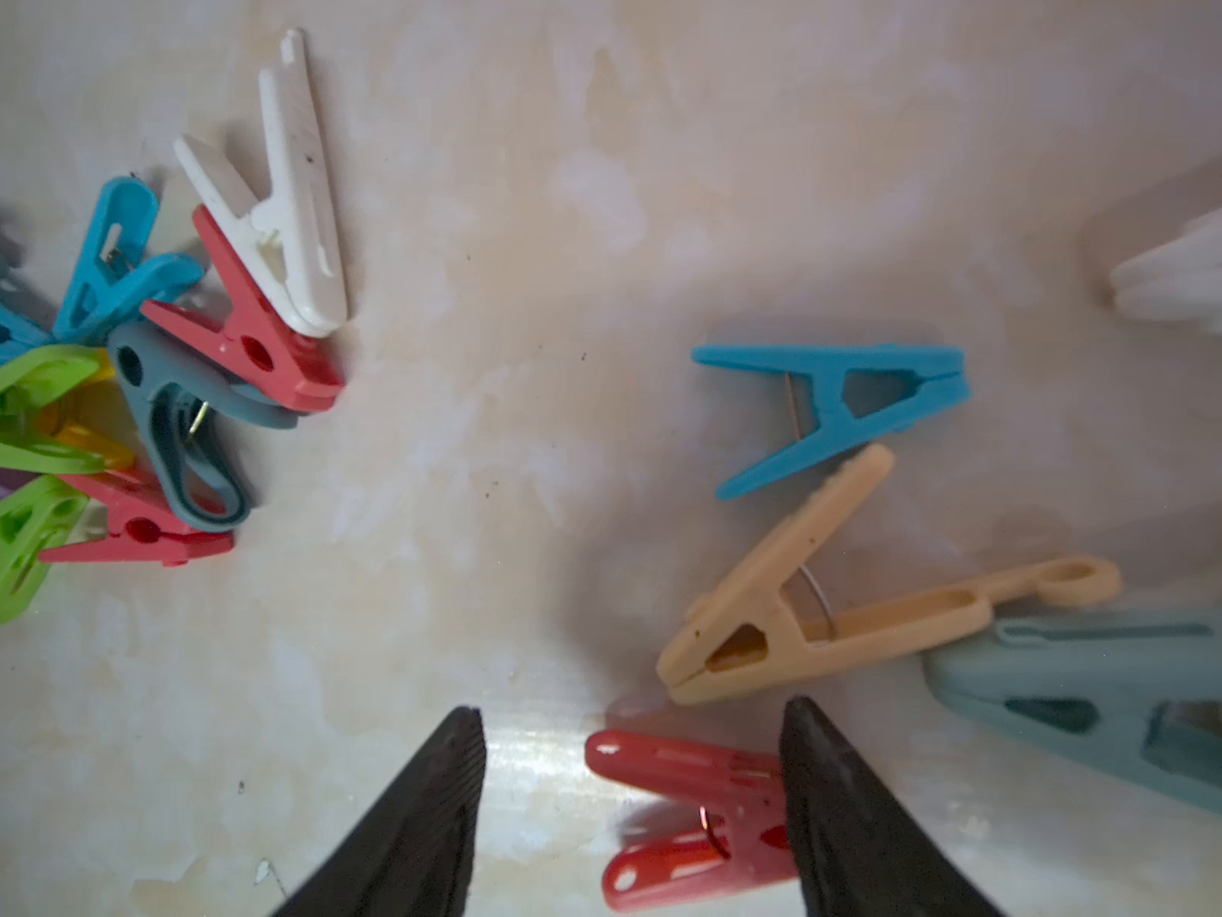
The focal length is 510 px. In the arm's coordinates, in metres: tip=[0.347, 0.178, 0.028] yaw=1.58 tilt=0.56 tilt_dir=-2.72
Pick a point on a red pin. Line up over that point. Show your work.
Red pin: pixel (751, 834)
Where the gripper would land: (662, 695)
Error right in the image ≈ 0.020 m
Error up in the image ≈ -0.021 m
Image right, in the arm's axes = (cos(yaw), sin(yaw)) = (cos(1.58), sin(1.58)) = (-0.009, 1.000)
Image up, in the arm's axes = (-sin(yaw), cos(yaw)) = (-1.000, -0.009)
Move = error right × image right + error up × image up = 0.020 × (-0.009, 1.000) + (-0.021) × (-1.000, -0.009) = (0.021, 0.020) m
Target = tip + move = (0.347, 0.178) + (0.021, 0.020) = (0.368, 0.198) m
Distance to move = √(0.021² + 0.020²) = 0.029 m
Already lined up (within 0.02 m)? 0.029 ≥ 0.02, so no
